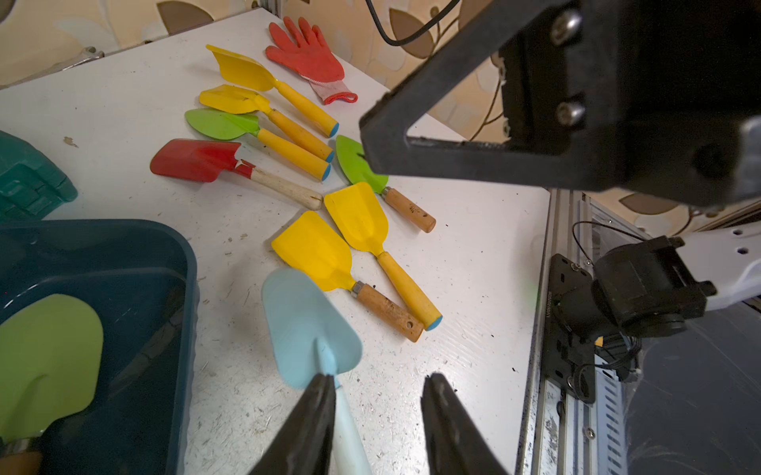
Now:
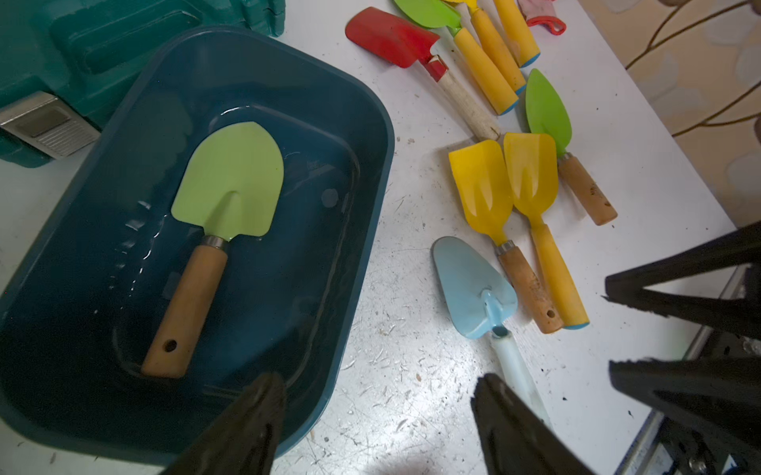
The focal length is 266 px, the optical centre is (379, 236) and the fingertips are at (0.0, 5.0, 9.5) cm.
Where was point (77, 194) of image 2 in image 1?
out of view
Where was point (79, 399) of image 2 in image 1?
out of view
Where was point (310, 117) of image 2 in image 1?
[121, 262]
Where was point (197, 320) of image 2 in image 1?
out of view
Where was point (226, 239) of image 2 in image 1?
[35, 435]
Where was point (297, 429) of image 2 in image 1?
out of view
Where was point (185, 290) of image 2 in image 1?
out of view
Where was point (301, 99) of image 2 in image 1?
[102, 252]
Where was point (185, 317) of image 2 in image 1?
out of view
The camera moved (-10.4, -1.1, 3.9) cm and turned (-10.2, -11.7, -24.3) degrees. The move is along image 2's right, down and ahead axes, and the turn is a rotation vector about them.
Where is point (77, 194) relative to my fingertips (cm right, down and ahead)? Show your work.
Match in image 1: out of view, so can't triangulate
Estimated depth ~ 14.2 cm
Right of the camera ~ -16.2 cm
Down from the camera ~ -2.1 cm
From the fingertips = (right, down, depth) - fingertips = (-16.2, -2.1, 14.2) - (0.0, 5.0, 9.5) = (-16.2, -7.1, 4.7) cm
Between the fingers? no
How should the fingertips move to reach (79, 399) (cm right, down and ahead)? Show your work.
Match in image 1: out of view, so can't triangulate
Estimated depth ~ 15.1 cm
Right of the camera ~ -17.1 cm
Down from the camera ~ 8.7 cm
From the fingertips = (right, down, depth) - fingertips = (-17.1, 8.7, 15.1) - (0.0, 5.0, 9.5) = (-17.1, 3.7, 5.6) cm
Between the fingers? no
